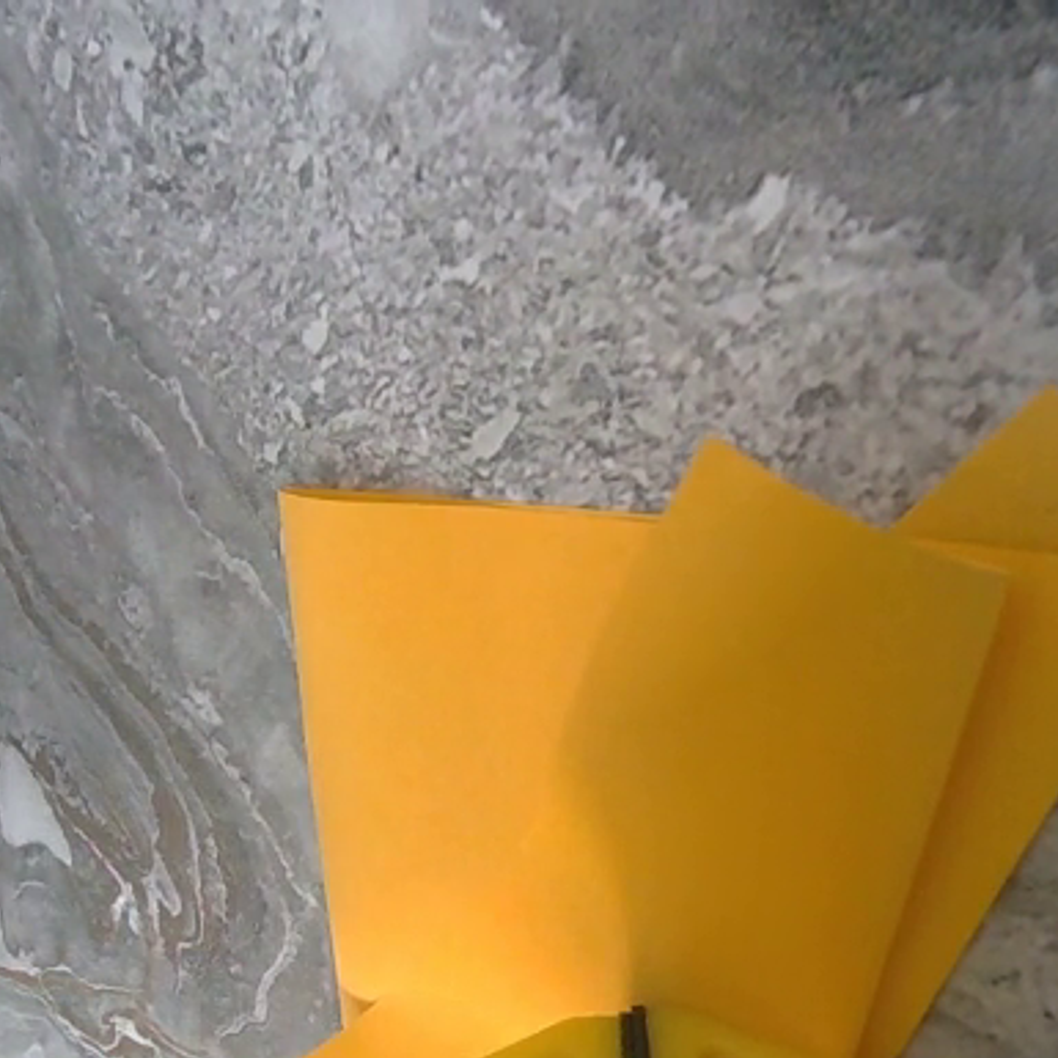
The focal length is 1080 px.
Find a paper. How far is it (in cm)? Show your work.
Pixel: (721, 757)
Edges: (680, 490), (748, 1030)
Apparent size = sqrt((748 - 680)^2 + (1030 - 490)^2) = 544 px
Actual size ≈ 4.3 cm
Distance from the camera = focal length * actual size / apparent size = 1080 * 4.3 / 544 = 8.5 cm
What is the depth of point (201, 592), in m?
0.119
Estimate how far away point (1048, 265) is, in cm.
6.1
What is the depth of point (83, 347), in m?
0.121
